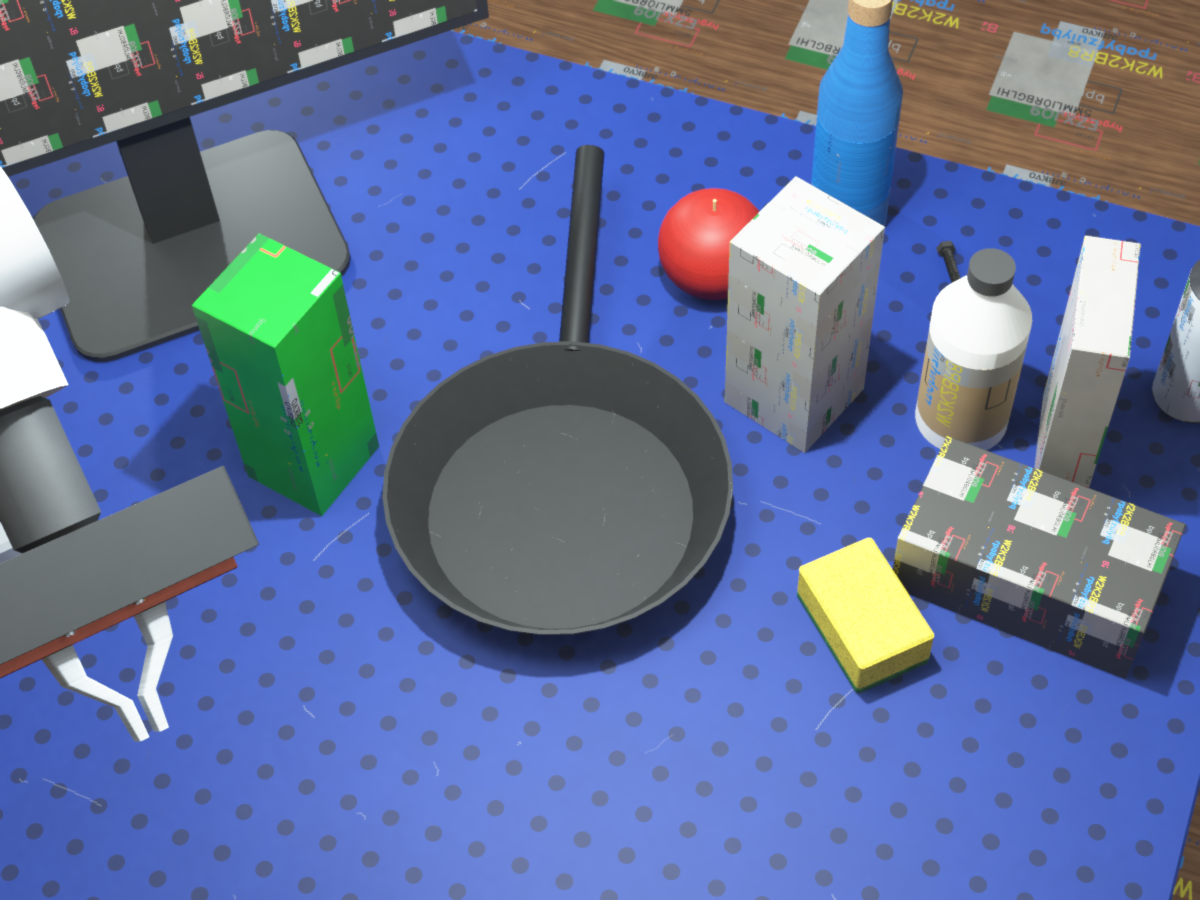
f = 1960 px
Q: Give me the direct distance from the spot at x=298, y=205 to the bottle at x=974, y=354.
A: 1.8 feet
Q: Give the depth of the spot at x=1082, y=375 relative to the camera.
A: 4.1 feet
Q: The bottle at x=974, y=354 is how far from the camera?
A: 4.3 feet
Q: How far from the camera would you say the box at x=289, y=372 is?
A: 4.1 feet
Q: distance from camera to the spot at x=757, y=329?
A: 4.4 feet
